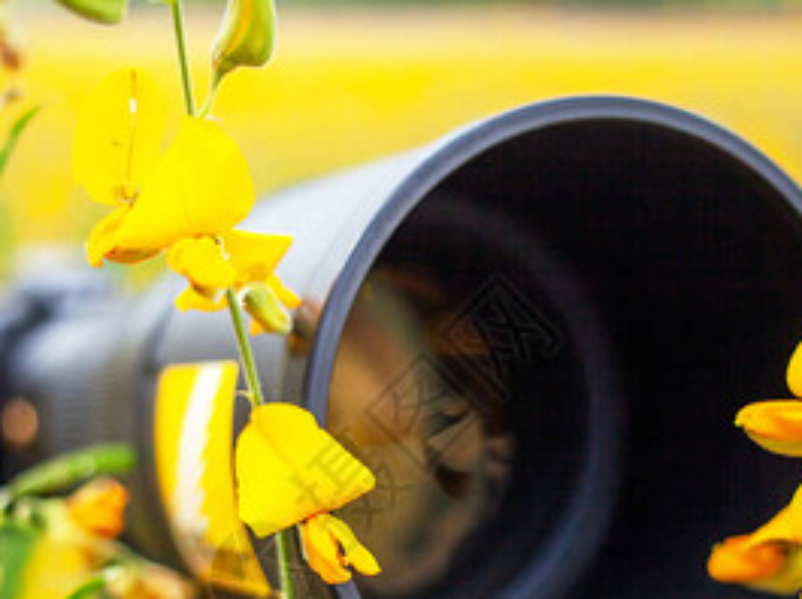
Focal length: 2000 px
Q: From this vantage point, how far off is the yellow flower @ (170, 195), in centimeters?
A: 38 cm
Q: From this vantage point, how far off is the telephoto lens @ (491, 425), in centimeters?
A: 52 cm
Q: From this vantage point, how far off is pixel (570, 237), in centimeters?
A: 52 cm
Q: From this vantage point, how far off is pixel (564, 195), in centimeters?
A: 50 cm
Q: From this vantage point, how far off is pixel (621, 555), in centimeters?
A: 53 cm
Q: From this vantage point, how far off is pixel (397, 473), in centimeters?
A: 50 cm
